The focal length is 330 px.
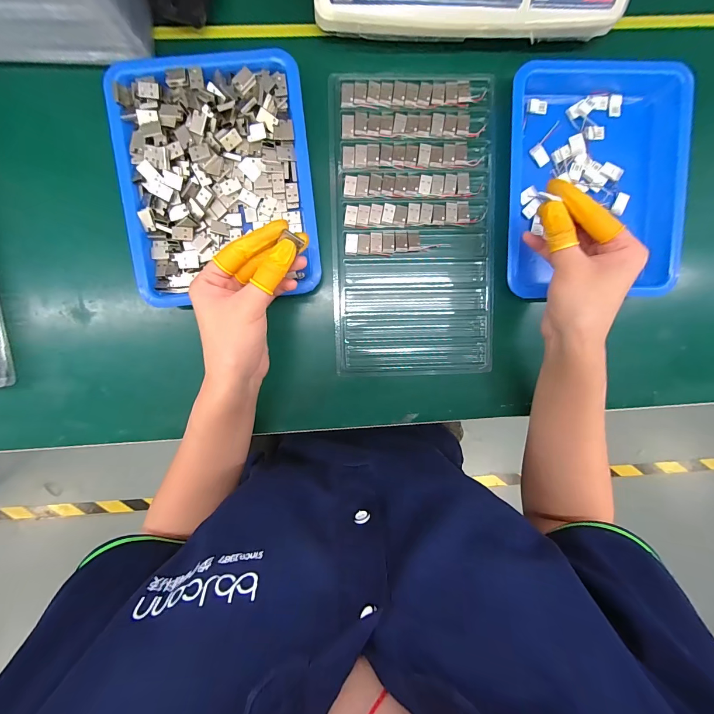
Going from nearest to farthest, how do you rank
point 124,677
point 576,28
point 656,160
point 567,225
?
point 124,677 < point 567,225 < point 576,28 < point 656,160

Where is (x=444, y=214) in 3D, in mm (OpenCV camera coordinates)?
(89, -144, 331)

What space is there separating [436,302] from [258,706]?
321 mm

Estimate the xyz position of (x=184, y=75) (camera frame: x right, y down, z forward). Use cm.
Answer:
(-15.4, -25.2, 29.3)

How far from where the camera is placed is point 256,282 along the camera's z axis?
243 mm

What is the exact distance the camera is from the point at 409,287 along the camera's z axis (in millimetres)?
350

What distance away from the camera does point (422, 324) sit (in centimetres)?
35.4

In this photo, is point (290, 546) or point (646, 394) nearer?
point (290, 546)

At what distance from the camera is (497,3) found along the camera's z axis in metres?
0.287

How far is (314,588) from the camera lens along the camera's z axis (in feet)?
0.575

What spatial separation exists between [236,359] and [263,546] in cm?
12.6

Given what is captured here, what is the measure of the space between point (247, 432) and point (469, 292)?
26.2 centimetres

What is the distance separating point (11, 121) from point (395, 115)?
0.392m

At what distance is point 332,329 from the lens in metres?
0.345

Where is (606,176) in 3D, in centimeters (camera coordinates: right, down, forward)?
(25.2, -18.2, 33.1)

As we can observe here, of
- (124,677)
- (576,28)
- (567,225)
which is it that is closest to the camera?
(124,677)

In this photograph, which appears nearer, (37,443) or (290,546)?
(290,546)

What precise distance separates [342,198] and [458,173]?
11.9cm

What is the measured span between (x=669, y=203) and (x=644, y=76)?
0.120 m

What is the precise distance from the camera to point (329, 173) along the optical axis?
330mm

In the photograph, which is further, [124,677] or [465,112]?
[465,112]

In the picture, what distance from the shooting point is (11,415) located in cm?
34.3

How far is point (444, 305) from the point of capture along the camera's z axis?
0.351 metres
